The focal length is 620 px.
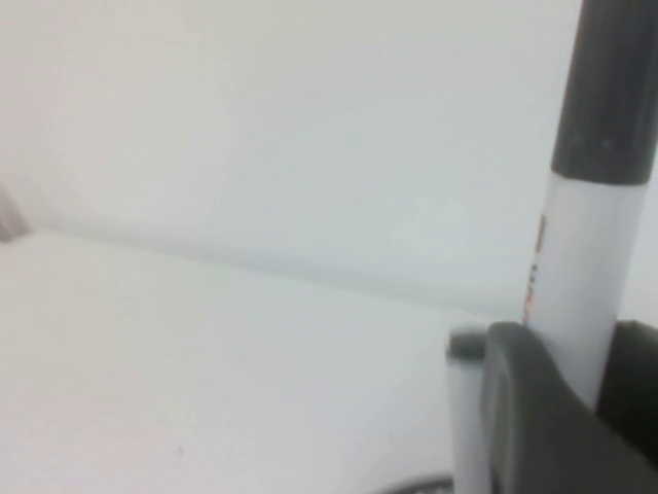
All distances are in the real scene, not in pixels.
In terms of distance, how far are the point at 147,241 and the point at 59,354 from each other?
23.7 centimetres

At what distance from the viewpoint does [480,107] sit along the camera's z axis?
427 millimetres

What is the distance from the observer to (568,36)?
1.226ft

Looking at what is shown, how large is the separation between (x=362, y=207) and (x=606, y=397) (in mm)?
432

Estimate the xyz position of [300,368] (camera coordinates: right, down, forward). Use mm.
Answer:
(-15, 85, 460)

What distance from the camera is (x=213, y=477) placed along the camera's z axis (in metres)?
0.366

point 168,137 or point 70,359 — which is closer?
point 70,359

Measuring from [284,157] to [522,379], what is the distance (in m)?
0.487

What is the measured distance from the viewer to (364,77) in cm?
46.8

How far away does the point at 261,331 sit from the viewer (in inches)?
20.66

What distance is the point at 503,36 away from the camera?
0.395 metres

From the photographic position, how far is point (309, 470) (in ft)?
1.171

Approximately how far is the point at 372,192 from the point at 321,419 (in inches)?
8.02

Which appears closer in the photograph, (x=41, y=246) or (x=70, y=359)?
(x=70, y=359)

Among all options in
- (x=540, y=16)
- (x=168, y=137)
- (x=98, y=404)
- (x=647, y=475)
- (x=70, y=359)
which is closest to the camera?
(x=647, y=475)

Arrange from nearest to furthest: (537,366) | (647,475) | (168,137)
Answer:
(647,475), (537,366), (168,137)

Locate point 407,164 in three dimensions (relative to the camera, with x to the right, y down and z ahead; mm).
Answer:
(68, -70, 486)

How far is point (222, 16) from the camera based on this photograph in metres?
0.517

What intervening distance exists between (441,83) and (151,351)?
12.50 inches

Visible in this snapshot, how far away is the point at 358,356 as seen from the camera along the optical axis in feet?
1.513

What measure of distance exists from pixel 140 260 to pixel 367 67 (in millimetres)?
408

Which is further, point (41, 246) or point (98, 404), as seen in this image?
point (41, 246)

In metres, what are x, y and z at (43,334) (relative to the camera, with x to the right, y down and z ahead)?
(-0.264, 0.077, 0.597)
